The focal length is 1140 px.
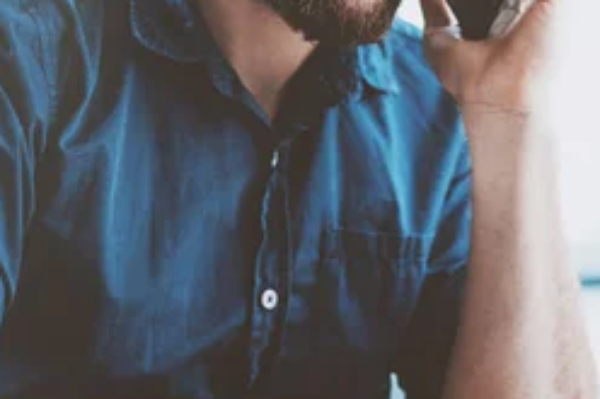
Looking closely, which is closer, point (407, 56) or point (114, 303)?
point (114, 303)

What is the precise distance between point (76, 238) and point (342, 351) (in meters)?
0.27

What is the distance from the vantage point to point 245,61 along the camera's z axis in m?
1.09

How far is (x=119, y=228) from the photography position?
3.16 ft

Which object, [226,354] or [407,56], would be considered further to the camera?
[407,56]

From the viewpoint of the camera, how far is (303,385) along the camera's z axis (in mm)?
1042

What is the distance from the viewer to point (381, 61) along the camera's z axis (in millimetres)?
1135

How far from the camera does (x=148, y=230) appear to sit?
3.20 ft

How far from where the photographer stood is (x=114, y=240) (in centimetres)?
96

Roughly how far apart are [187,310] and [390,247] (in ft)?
0.69

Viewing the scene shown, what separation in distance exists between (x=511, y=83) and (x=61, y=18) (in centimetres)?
41

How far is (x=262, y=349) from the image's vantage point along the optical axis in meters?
1.02

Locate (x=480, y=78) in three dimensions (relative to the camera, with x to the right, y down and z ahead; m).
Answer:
(0.17, -0.11, 1.07)

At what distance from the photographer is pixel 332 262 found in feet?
3.44

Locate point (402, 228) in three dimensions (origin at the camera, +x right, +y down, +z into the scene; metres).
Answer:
(0.10, 0.03, 1.09)

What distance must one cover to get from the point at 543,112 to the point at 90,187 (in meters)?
0.42

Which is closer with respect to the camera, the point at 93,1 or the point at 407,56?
the point at 93,1

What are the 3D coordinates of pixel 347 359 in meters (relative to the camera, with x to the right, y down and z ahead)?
(0.04, 0.15, 1.06)

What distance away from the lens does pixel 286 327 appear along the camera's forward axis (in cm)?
103

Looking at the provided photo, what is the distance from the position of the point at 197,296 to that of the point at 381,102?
287 mm

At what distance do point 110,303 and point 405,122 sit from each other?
14.5 inches
